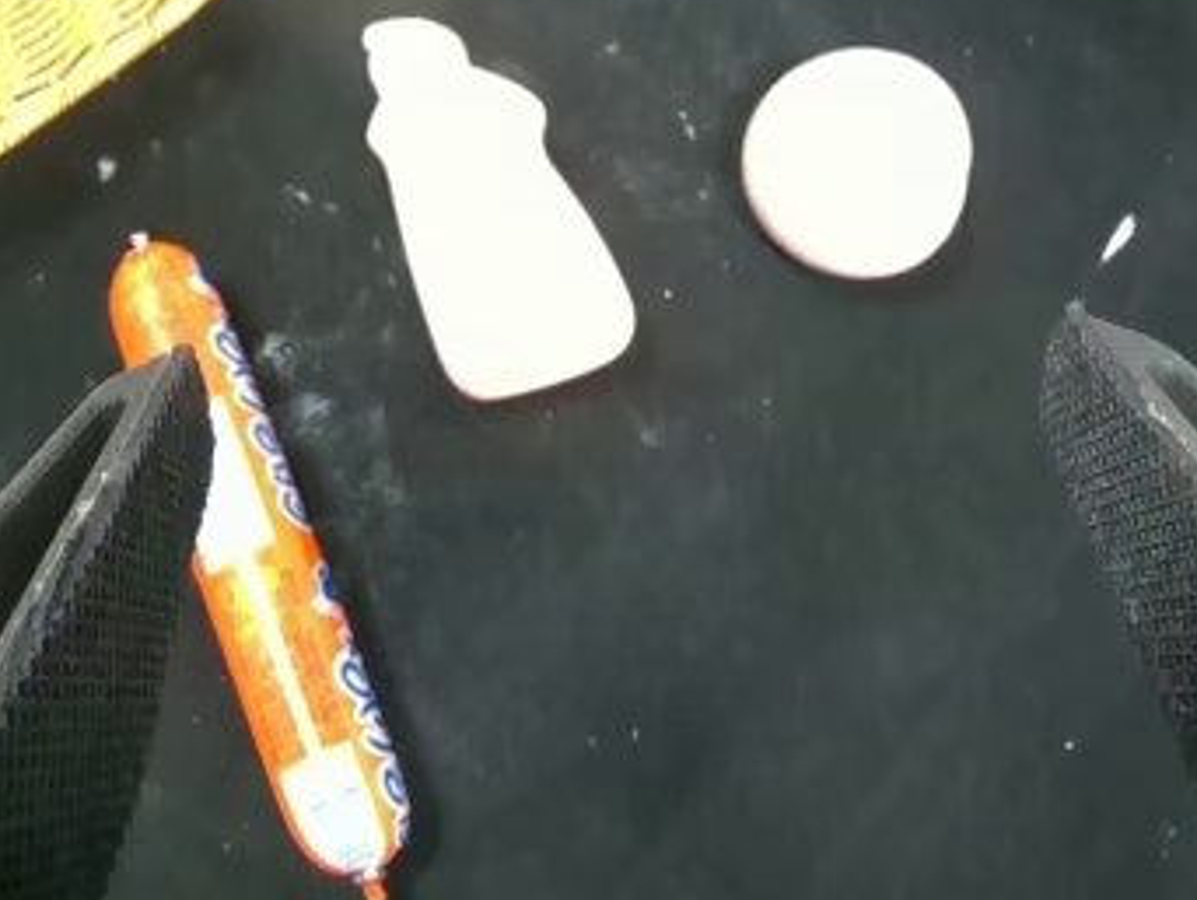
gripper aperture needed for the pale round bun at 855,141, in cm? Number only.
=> 6.6
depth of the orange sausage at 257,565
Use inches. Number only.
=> 10.5
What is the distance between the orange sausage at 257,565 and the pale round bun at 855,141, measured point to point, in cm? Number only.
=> 20.6
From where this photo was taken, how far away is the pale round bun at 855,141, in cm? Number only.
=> 33.0
